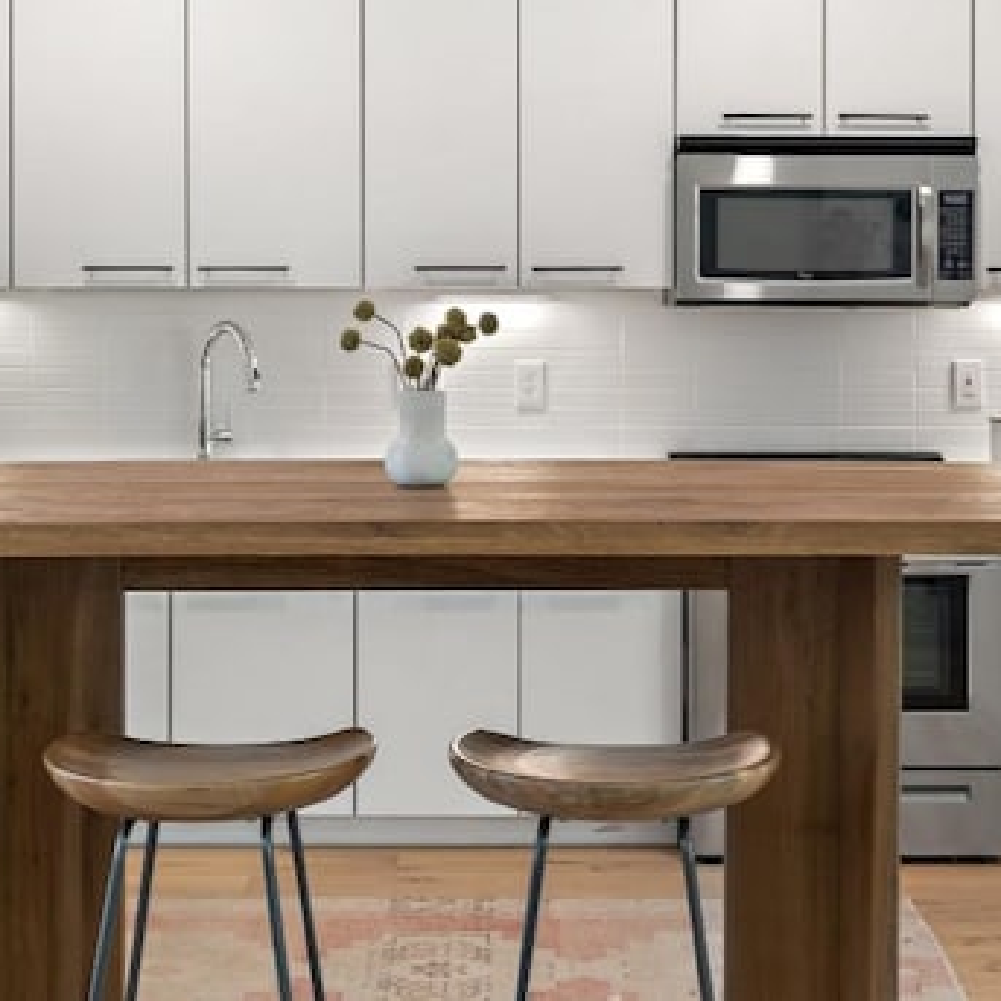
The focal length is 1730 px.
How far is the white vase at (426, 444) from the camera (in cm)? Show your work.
Edges: (419, 389), (419, 488)
Physical size ≈ 15.1 cm
Apparent size = 488 - 389 = 99 px
Depth = focal length × physical size / apparent size = 1730 × 15.1 / 99 = 263.9 cm
